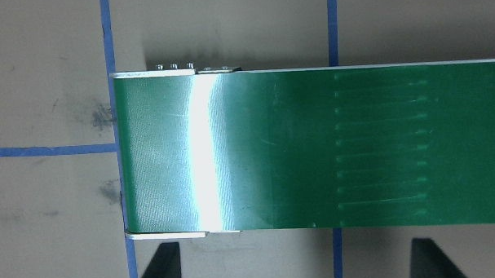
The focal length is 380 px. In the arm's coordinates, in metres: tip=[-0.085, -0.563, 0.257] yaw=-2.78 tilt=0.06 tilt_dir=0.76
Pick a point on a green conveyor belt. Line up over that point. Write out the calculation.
Green conveyor belt: pixel (406, 144)
Spot straight below the gripper: (288, 148)
Offset right in the image: about 0.108 m
Offset up in the image: about 0.004 m
Image right, in the arm's axes = (cos(yaw), sin(yaw)) = (cos(-2.78), sin(-2.78)) = (-0.935, -0.354)
Image up, in the arm's axes = (-sin(yaw), cos(yaw)) = (0.354, -0.935)
Move = offset right * image right + offset up * image up = 0.108 * (-0.935, -0.354) + 0.004 * (0.354, -0.935) = (-0.100, -0.042) m
Target = tip + move = (-0.085, -0.563) + (-0.100, -0.042) = (-0.185, -0.605) m
Length of the move = sqrt((-0.100)^2 + (-0.042)^2) = 0.108 m
Lined up already (within 0.02 m)? 0.108 >= 0.02, so no
